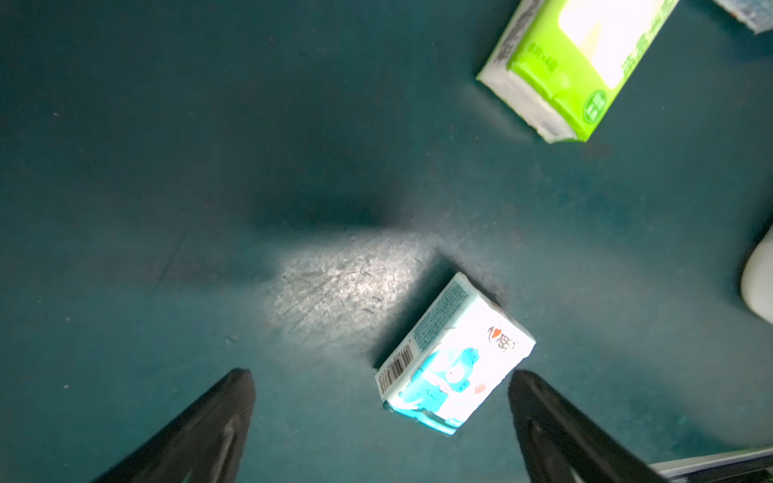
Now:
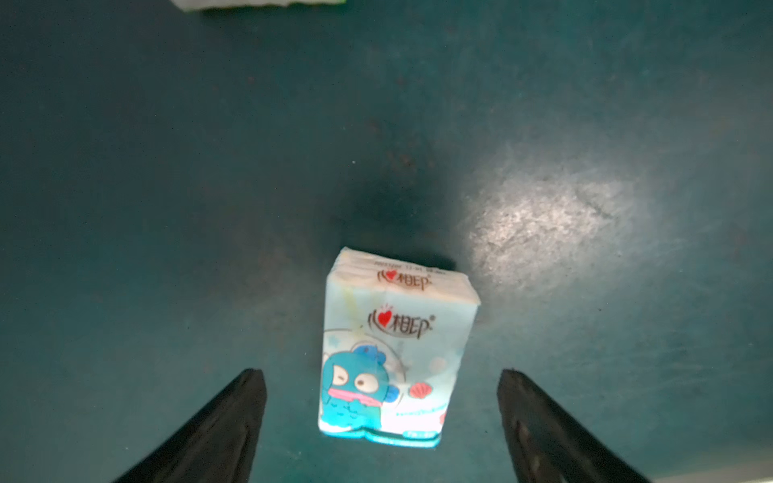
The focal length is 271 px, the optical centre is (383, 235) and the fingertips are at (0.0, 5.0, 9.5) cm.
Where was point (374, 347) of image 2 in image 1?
[476, 350]
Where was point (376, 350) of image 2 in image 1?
[476, 352]
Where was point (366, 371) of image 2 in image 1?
[461, 366]
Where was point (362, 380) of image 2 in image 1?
[453, 372]
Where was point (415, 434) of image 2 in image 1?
[452, 422]
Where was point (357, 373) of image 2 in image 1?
[453, 365]
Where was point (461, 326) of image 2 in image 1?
[524, 352]
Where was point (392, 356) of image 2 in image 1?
[481, 360]
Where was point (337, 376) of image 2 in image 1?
[442, 363]
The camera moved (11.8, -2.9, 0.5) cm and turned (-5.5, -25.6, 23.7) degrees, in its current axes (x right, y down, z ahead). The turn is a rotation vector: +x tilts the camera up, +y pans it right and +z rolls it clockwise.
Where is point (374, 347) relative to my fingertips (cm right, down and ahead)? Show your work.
In image 1: (476, 350)
Lens distortion: small
Without the rotation = (476, 350) rotated by (5.5, 25.6, -23.7) degrees = (692, 265)
Disparity in x = 692 − 374 = 318 px
Pixels from centre = 692 − 383 = 309 px
Depth = (focal length × move right − pixels from centre × move ahead) / disparity = (271 × 11.8 − 309 × 0.5) / 318 = (3197.8 − 154.5) / 318 = 3043.3 / 318 = 9.6 cm
Right of the camera ≈ -0.3 cm
Down from the camera ≈ 3.7 cm
From the fingertips = (right, down, depth) − fingertips = (-0.3, 3.7, 9.6) − (0.0, 5.0, 9.5) = (-0.3, -1.3, 0.1) cm
Is that point where the fingertips would close? maybe
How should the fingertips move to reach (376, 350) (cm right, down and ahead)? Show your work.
In image 1: (476, 352)
Lens distortion: small
Without the rotation = (476, 352) rotated by (5.5, 25.6, -23.7) degrees = (694, 267)
Disparity in x = 694 − 376 = 318 px
Pixels from centre = 694 − 383 = 311 px
Depth = (focal length × move right − pixels from centre × move ahead) / disparity = (271 × 11.8 − 311 × 0.5) / 318 = (3197.8 − 155.5) / 318 = 3042.3 / 318 = 9.6 cm
Right of the camera ≈ -0.3 cm
Down from the camera ≈ 3.8 cm
From the fingertips = (right, down, depth) − fingertips = (-0.3, 3.8, 9.6) − (0.0, 5.0, 9.5) = (-0.3, -1.2, 0.1) cm
Is that point where the fingertips would close? maybe
